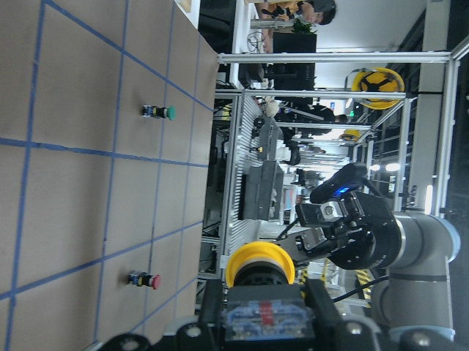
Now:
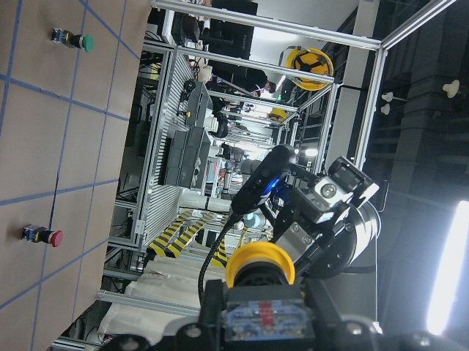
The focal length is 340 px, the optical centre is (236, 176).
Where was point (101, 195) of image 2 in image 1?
[189, 237]
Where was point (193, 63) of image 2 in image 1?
[260, 100]
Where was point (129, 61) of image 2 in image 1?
[204, 115]
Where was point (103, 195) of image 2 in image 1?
[191, 237]
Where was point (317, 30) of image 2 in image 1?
[379, 54]
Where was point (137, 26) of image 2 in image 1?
[208, 84]
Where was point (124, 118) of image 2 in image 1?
[204, 165]
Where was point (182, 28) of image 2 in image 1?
[247, 72]
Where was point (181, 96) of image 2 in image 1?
[252, 133]
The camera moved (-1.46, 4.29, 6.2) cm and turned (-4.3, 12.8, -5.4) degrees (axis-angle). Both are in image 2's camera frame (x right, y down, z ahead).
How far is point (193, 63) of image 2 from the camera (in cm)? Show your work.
Match in image 1: (260, 100)
Lens distortion: small
With the camera's turn undone = (260, 100) rotated by (4.3, -12.8, 5.4) degrees = (192, 71)
Parallax in y = 71 - 63 = 8 px, too small to triangulate
Depth by eye ~ 262.9 cm
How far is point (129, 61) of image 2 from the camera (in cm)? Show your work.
Match in image 1: (204, 115)
Lens distortion: small
With the camera's turn undone = (204, 115) rotated by (4.3, -12.8, 5.4) degrees = (131, 78)
Parallax in y = 78 - 61 = 17 px
Pixels from centre = 78 - 176 = -98 px
Depth = (focal length * move down - pixels from centre * move ahead) / parallax = (340 * 4.29 - (-98) * 6.2) / 17 = (1458.6 - (-607.6)) / 17 = 2066.2 / 17 = 121.5 cm
